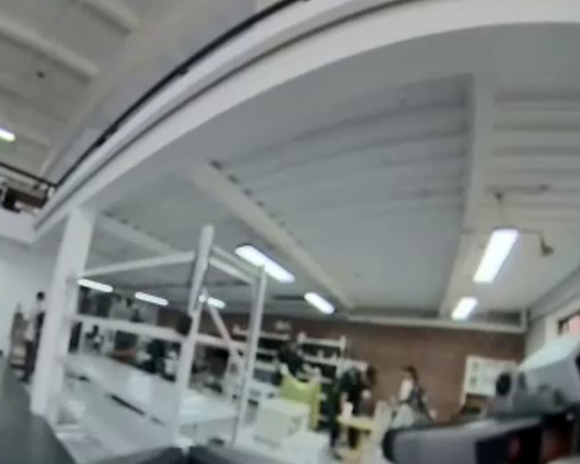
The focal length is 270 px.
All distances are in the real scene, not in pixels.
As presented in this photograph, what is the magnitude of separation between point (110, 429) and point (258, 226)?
233.2 cm

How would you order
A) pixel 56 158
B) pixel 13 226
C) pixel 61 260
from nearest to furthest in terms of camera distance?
pixel 61 260
pixel 13 226
pixel 56 158

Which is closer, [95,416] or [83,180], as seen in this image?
[95,416]

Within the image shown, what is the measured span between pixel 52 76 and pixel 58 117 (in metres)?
1.343

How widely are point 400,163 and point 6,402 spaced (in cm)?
437.5

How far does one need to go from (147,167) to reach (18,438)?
2.436 meters

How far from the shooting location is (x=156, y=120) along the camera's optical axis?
186.6cm

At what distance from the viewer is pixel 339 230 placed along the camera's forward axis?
330.7 centimetres

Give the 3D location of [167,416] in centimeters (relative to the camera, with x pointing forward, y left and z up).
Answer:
(94.8, 51.4, -84.0)

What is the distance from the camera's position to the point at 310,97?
4.631 ft

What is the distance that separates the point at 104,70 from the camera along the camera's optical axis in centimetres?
442.7

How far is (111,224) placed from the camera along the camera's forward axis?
3.101 m

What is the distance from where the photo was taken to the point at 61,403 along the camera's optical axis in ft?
4.623

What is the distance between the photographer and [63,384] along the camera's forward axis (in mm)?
1749

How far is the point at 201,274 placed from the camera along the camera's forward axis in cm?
120.9

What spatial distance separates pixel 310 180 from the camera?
2.520 metres

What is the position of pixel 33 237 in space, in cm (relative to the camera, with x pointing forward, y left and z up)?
(340.8, 439.7, 22.5)

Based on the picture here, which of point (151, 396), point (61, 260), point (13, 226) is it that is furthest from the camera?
point (13, 226)

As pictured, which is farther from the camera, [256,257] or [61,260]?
[256,257]

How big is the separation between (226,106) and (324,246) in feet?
8.246

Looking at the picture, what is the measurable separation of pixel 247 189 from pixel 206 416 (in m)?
2.052

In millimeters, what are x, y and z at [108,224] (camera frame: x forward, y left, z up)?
(3049, 2309, 219)
